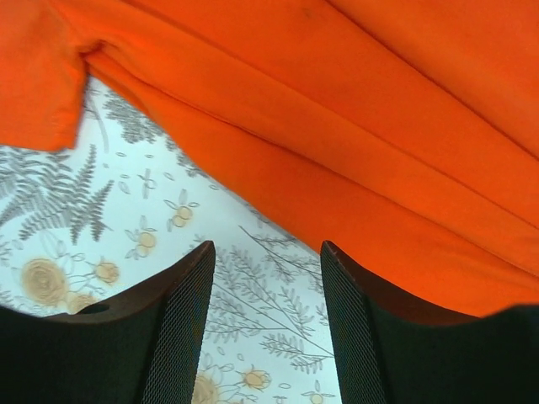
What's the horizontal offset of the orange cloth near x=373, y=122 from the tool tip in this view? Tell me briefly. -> Probably 0.065 m to the right.
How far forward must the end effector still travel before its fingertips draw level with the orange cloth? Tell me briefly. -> Around 0.089 m to go.
